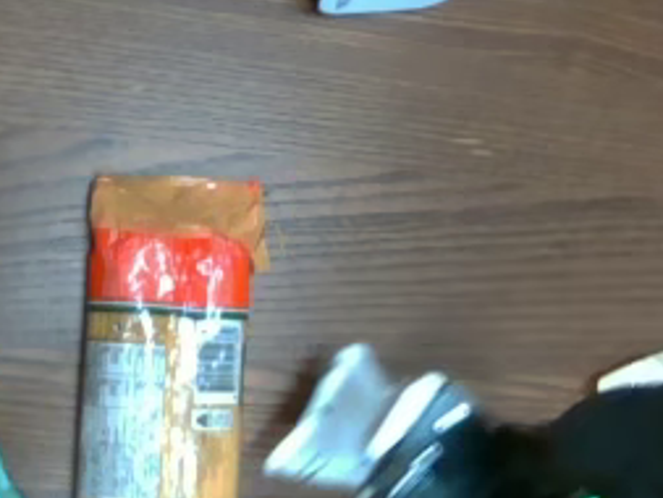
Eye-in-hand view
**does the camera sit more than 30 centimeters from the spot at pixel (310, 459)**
Yes.

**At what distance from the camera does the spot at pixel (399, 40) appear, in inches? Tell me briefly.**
The depth of the spot at pixel (399, 40) is 21.2 inches.

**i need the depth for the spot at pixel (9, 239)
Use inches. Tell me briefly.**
From where the picture was taken, the spot at pixel (9, 239) is about 17.4 inches away.

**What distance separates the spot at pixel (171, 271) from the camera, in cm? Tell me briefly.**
The estimated depth of the spot at pixel (171, 271) from the camera is 44.6 centimeters.

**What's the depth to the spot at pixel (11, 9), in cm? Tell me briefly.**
The range from the camera to the spot at pixel (11, 9) is 45.3 centimeters.

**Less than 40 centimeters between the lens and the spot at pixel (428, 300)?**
No.

